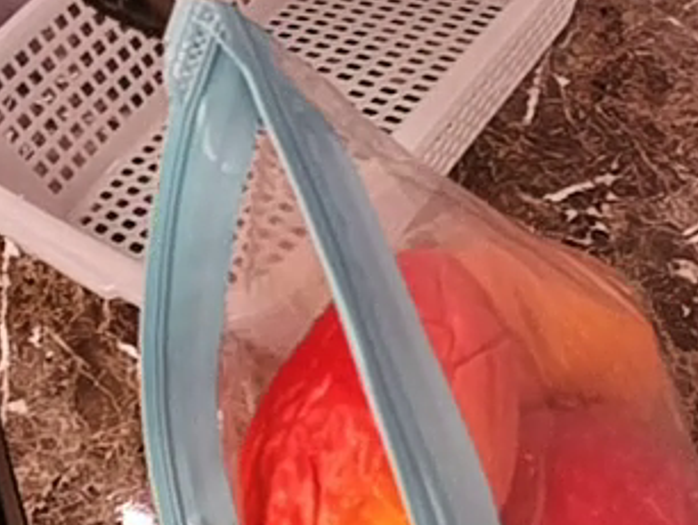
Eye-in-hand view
Tell me how far into the scene the spot at [192, 318] sits, measured from the camera. [mm]
Answer: About 112 mm
How far is point [480, 51] from where the picture was taken, in mm?
Answer: About 301 mm
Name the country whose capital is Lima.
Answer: Peru
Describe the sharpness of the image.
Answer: Somewhat soft and blurry
In terms of depth, which comes first from the camera: point [619, 176] or point [338, 480]?
Answer: Point [338, 480]
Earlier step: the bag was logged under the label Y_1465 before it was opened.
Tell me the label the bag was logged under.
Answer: The bag was logged under the label Y_1465.
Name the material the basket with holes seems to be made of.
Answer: Plastic
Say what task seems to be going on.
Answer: Handling a zip bag of produce
I'd like the distance from the camera to point [523, 135]. [mm]
Answer: About 410 mm
